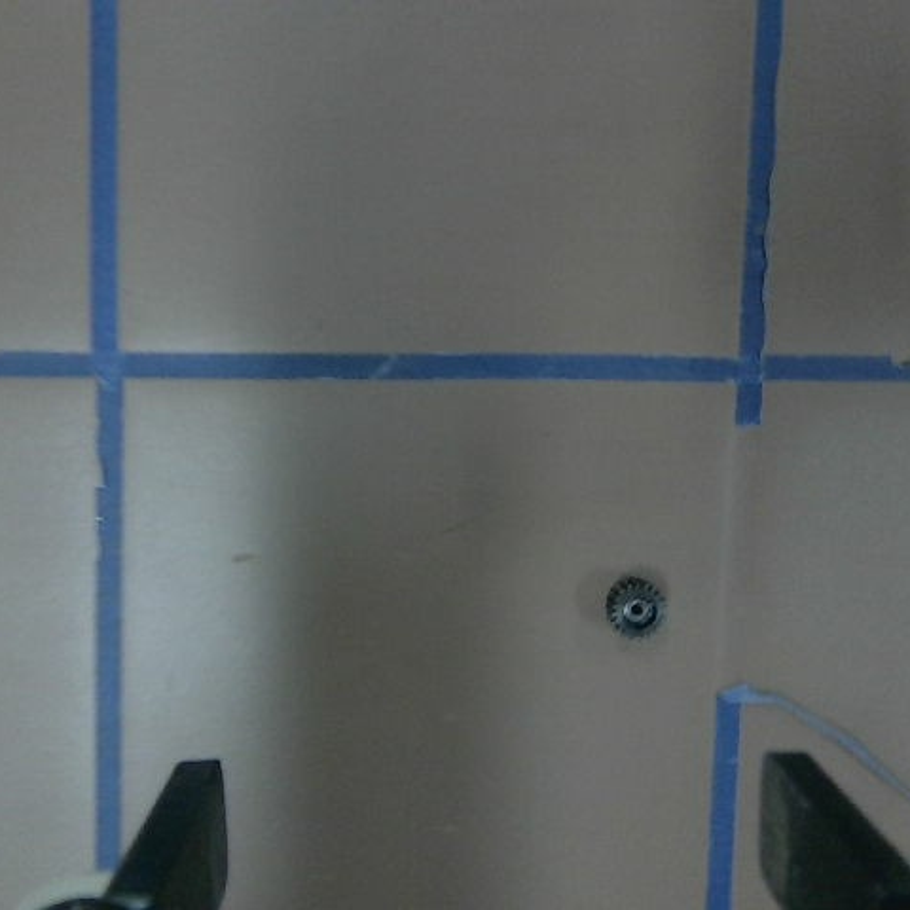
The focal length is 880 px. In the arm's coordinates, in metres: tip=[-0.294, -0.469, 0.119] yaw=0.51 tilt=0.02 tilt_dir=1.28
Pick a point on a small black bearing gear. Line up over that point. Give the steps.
Small black bearing gear: pixel (634, 601)
Spot straight below the gripper: (441, 557)
Error right in the image ≈ 0.079 m
Error up in the image ≈ -0.019 m
Image right, in the arm's axes = (cos(yaw), sin(yaw)) = (cos(0.51), sin(0.51)) = (0.873, 0.488)
Image up, in the arm's axes = (-sin(yaw), cos(yaw)) = (-0.488, 0.873)
Move = error right × image right + error up × image up = 0.079 × (0.873, 0.488) + (-0.019) × (-0.488, 0.873) = (0.078, 0.022) m
Target = tip + move = (-0.294, -0.469) + (0.078, 0.022) = (-0.216, -0.447) m
Length of the move = √(0.078² + 0.022²) = 0.081 m
Lined up to begin with (within 0.02 m)? 0.081 ≥ 0.02, so no
